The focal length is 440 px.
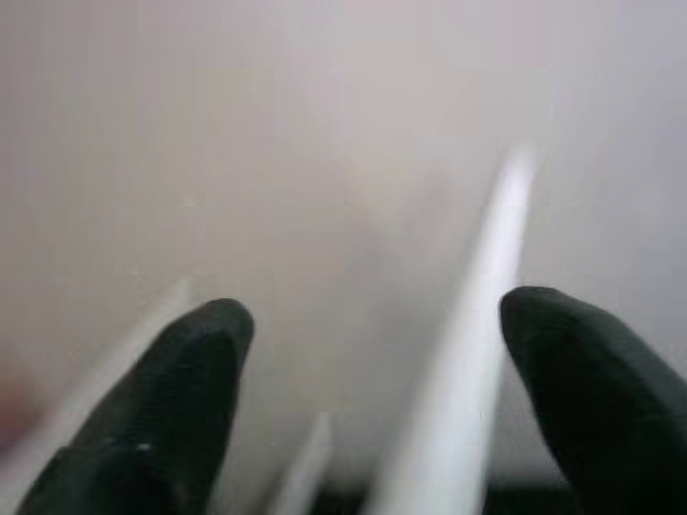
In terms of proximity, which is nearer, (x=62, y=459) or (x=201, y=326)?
(x=62, y=459)

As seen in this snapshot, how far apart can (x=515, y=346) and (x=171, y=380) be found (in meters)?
0.069

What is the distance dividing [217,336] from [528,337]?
0.196 ft

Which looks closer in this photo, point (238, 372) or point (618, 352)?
point (618, 352)

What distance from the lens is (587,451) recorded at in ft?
0.236

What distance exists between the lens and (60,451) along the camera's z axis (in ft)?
0.193

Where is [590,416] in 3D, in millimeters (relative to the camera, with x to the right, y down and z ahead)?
(40, 26, 72)

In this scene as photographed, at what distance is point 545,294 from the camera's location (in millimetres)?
89

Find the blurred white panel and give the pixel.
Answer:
(323, 162)

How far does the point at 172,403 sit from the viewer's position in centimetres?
6.6

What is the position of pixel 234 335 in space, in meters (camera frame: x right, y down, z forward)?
(-0.023, 0.016, 0.087)

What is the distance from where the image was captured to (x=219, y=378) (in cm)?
7.8

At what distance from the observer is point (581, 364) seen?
2.79 inches

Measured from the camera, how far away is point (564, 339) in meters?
0.074

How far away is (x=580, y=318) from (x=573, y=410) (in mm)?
17

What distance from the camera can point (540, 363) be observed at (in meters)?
0.084
